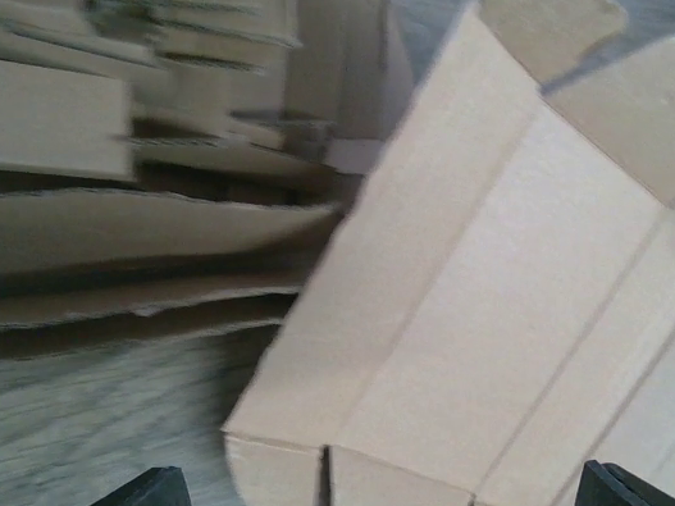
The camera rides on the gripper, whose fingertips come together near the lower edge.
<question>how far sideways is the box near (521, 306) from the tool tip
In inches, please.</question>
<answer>right 2.6 in</answer>
